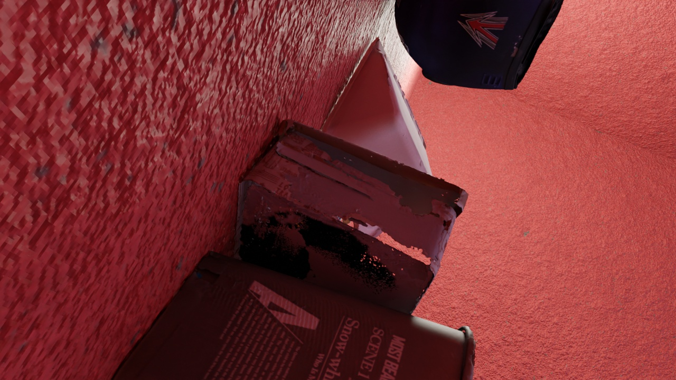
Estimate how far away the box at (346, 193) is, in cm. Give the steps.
Opposite edges: (239, 185), (440, 265)
Actual span ≈ 20.5 cm
Span in pixels = sqrt((440 - 239)^2 + (265 - 185)^2) = 216 px
Focal length ≈ 480 px
Depth = focal length * actual span / span in pixels = 480 * 20.5 / 216 = 45.6 cm
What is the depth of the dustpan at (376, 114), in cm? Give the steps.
Opposite edges: (321, 129), (430, 174)
Actual span ≈ 17.8 cm
Span in pixels = sqrt((430 - 321)^2 + (174 - 129)^2) = 118 px
Depth = focal length * actual span / span in pixels = 480 * 17.8 / 118 = 72.4 cm
